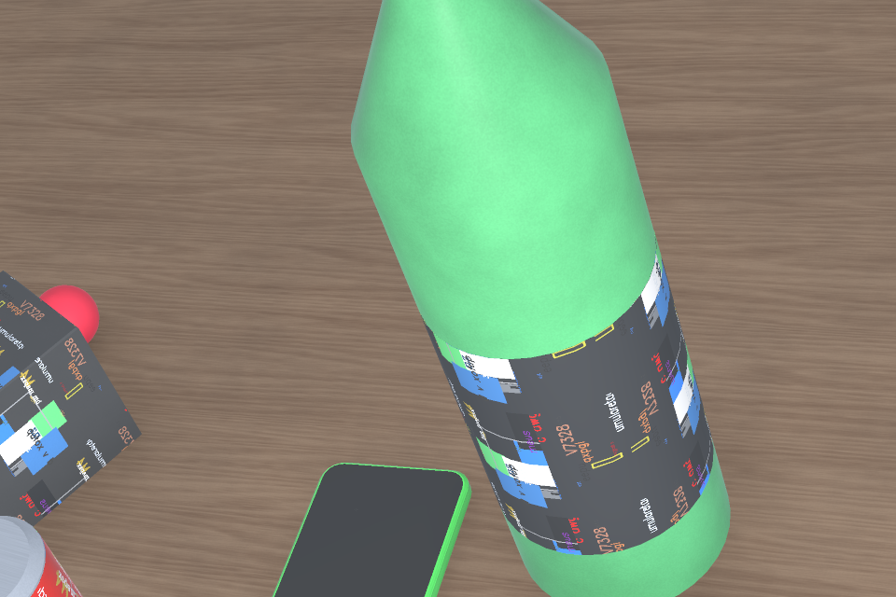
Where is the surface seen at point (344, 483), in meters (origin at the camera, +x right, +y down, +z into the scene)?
(-0.045, 0.080, 0.857)

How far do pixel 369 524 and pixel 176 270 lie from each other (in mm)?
218

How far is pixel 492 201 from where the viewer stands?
2.043 feet

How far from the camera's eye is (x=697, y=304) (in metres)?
0.884

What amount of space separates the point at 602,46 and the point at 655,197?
12.1 cm

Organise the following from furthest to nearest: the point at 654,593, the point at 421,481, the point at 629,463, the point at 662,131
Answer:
the point at 662,131 > the point at 421,481 > the point at 654,593 > the point at 629,463

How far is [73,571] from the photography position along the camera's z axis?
2.875ft

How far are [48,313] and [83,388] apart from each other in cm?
3.7

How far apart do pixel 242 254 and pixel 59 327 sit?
0.140m

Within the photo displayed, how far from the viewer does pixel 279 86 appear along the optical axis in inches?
42.36

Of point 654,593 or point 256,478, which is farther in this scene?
point 256,478

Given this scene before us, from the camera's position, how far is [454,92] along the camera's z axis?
0.611m

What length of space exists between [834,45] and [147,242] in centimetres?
36.0

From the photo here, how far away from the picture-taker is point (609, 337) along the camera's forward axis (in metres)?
0.678

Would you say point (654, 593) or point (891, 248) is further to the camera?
point (891, 248)

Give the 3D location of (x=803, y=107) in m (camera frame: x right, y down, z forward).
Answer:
(0.170, -0.092, 0.952)

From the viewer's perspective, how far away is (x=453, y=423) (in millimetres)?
875

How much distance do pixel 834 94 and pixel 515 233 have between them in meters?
0.367

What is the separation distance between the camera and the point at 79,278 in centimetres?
101.1

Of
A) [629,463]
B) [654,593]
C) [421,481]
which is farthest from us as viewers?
[421,481]

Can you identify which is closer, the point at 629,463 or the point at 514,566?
the point at 629,463

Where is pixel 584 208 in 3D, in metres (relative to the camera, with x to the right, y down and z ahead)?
(0.044, -0.029, 0.640)

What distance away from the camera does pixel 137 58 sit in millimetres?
1130
